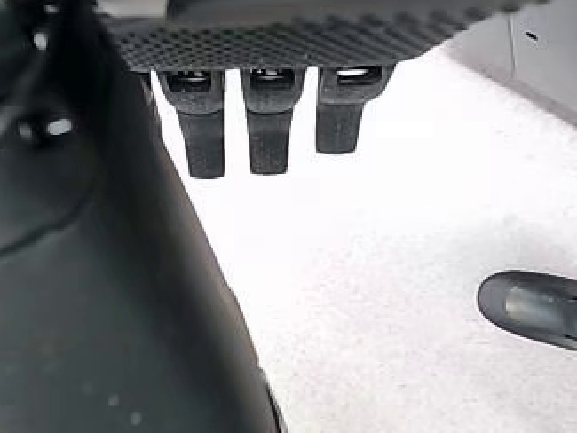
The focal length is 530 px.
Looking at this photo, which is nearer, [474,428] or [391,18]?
[391,18]

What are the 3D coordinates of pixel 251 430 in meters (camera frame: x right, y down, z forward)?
(-0.007, 0.037, 0.092)

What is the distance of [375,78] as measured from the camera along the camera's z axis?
12.1 centimetres

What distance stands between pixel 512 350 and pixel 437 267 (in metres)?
0.11

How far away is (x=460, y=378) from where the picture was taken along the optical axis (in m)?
0.63

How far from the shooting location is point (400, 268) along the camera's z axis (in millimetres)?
658

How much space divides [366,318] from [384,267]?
66 millimetres

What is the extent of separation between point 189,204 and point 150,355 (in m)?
0.02

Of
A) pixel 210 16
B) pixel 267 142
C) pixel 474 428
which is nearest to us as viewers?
pixel 210 16

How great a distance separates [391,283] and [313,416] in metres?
0.19

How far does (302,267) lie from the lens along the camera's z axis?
0.70 metres

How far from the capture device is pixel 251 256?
0.72 m

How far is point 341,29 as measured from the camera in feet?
0.24

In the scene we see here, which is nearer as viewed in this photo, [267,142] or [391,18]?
[391,18]

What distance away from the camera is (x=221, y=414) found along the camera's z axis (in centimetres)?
8.5

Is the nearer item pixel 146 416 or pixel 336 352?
pixel 146 416

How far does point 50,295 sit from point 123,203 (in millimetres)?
14

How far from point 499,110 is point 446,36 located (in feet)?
1.99

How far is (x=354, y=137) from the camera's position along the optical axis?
0.504ft

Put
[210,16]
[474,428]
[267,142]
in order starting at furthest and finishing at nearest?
[474,428]
[267,142]
[210,16]

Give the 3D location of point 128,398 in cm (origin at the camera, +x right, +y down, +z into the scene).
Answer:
(-2.3, 2.6, 7.4)

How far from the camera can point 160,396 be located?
7.6 cm

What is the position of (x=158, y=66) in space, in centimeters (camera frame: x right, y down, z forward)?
(-2.0, -2.3, 8.1)
